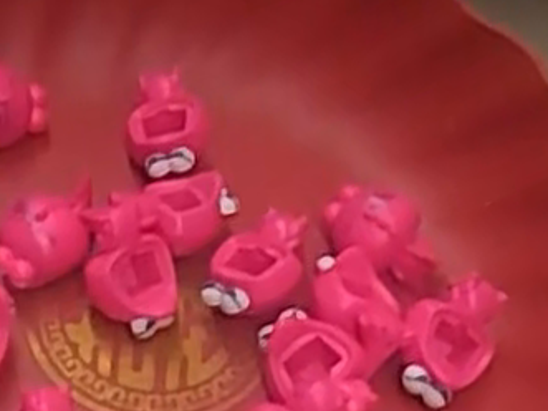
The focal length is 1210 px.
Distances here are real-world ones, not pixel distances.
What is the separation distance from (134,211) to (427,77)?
0.356 ft

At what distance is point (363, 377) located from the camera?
32.0cm

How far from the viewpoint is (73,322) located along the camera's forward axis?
0.334 meters

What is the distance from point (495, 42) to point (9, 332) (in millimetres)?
170

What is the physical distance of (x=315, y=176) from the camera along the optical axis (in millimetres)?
400

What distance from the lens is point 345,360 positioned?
32.0 centimetres

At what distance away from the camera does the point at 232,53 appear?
0.399 meters

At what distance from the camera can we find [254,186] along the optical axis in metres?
0.405

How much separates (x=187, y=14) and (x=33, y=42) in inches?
1.99

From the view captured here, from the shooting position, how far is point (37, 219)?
32.9cm

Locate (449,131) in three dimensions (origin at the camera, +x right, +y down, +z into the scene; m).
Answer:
(0.052, -0.022, 0.382)

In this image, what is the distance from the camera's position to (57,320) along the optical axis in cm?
33.5

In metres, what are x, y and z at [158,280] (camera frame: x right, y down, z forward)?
(-0.032, 0.021, 0.338)

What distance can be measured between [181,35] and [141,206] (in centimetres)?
8.1

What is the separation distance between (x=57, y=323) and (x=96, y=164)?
0.223ft

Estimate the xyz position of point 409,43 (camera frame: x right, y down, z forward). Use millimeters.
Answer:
(41, -50, 389)

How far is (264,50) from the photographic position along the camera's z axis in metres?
0.398
